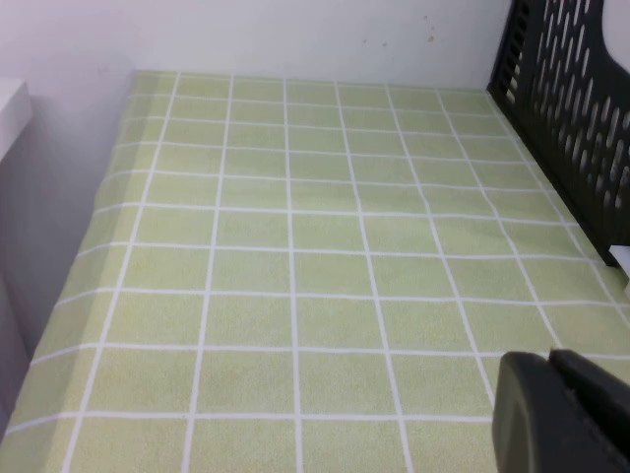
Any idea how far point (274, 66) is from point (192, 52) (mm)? 77 millimeters
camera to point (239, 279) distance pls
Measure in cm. 35.4 centimeters
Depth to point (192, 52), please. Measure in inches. 22.2 inches
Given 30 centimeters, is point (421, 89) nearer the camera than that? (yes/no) No
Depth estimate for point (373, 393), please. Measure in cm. 29.9 centimeters
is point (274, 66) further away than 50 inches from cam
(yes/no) No
